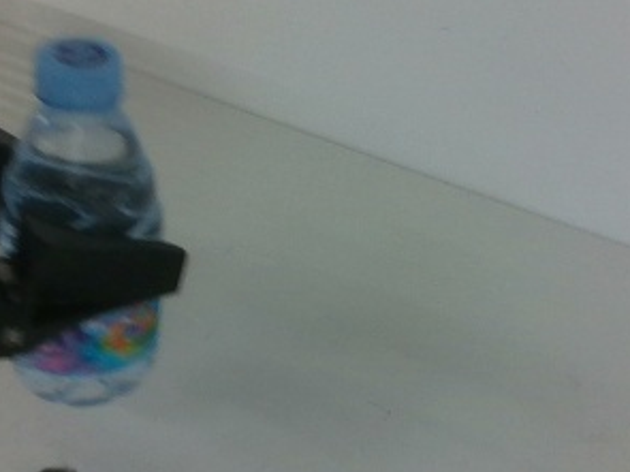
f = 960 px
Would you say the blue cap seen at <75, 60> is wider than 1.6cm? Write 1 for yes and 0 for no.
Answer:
1
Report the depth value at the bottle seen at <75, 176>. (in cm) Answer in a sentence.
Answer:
I'd estimate 35.2cm.
